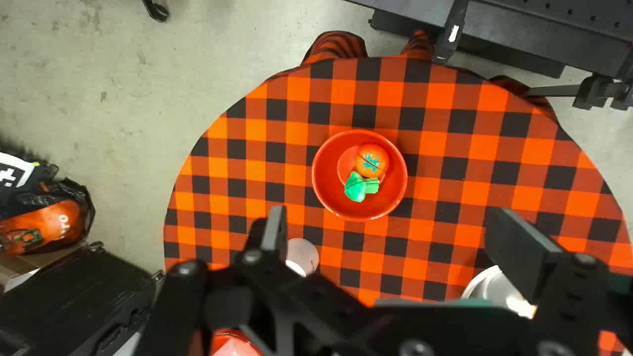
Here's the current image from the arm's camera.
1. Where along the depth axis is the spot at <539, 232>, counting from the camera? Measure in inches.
5.3 in
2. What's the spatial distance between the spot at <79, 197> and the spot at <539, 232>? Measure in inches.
87.5 in
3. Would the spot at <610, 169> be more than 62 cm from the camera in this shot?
yep
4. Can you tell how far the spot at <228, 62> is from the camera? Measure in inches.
60.0 in
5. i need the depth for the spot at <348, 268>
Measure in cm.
73.1 cm
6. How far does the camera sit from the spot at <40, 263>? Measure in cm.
187.7 cm
